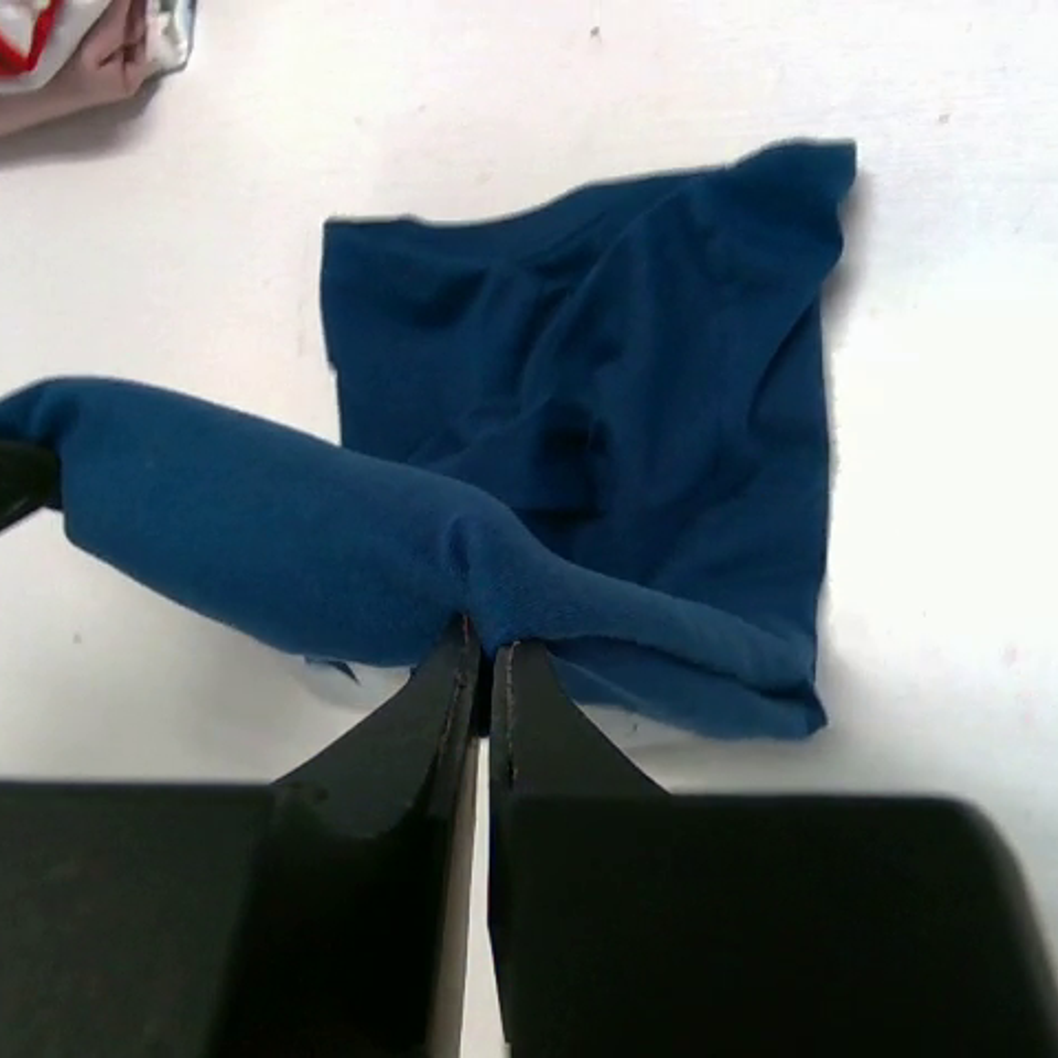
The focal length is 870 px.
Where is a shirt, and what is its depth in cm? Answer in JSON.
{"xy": [598, 375], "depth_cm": 34.0}
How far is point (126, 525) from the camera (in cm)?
20.8
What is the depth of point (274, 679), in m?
0.417
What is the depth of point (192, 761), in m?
0.435
